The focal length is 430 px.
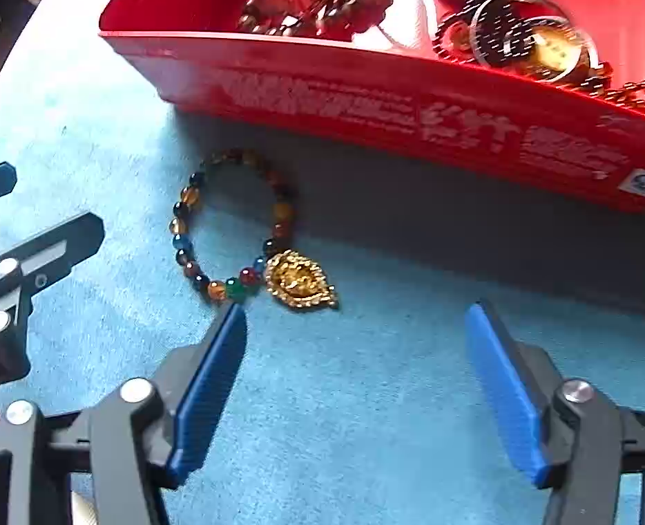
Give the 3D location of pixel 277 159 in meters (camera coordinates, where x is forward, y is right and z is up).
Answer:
(0.184, -0.020, 0.045)

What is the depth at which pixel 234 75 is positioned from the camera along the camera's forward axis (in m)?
0.144

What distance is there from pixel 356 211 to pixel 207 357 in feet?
0.317

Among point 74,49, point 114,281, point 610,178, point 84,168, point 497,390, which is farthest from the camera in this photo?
point 74,49

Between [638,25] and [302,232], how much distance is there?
0.198 m

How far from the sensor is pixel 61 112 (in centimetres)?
23.9

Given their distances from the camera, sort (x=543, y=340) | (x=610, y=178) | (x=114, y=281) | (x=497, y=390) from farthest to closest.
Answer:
1. (x=114, y=281)
2. (x=543, y=340)
3. (x=610, y=178)
4. (x=497, y=390)

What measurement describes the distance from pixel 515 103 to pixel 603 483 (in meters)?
0.097

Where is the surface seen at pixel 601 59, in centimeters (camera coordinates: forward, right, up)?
(14.9, 12.9, 9.1)

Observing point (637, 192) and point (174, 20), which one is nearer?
point (637, 192)

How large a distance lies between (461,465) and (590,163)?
0.117 m

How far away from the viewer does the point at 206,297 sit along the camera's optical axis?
18.2 centimetres

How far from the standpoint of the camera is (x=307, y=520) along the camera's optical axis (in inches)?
5.99

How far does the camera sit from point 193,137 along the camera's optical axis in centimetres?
19.9

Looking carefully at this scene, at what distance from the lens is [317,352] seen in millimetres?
164

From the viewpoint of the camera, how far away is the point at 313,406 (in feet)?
0.527

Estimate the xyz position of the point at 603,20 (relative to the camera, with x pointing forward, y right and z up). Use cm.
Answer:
(15.0, 13.9, 11.6)

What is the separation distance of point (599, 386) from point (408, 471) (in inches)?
3.11

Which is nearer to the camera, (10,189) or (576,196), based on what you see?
(576,196)

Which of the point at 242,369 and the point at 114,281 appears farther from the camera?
the point at 114,281

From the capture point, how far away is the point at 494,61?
156 millimetres

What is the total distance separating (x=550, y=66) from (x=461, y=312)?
0.362 feet

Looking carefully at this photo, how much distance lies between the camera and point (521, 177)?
5.78 inches
